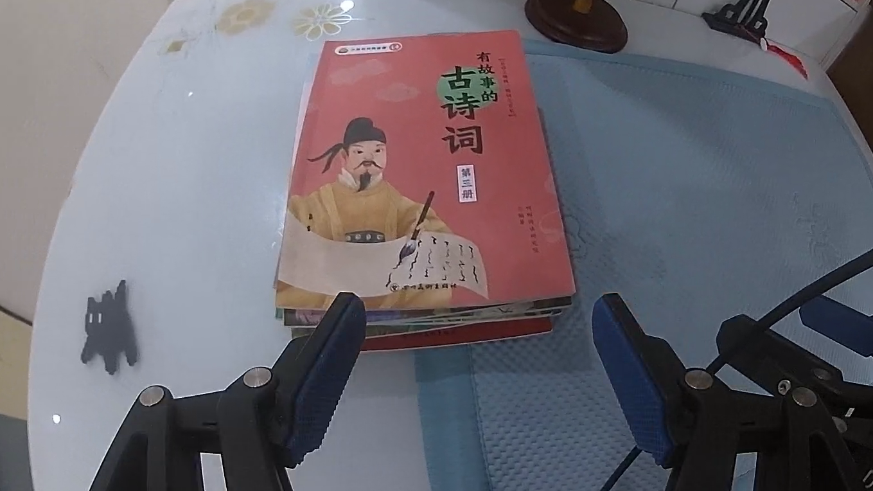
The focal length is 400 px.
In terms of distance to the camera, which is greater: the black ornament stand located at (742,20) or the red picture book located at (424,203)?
The black ornament stand sits farther back.
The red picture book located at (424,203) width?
Maybe 15.2 cm.
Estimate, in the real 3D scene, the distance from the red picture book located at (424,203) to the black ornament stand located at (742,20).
Around 63.9 cm.
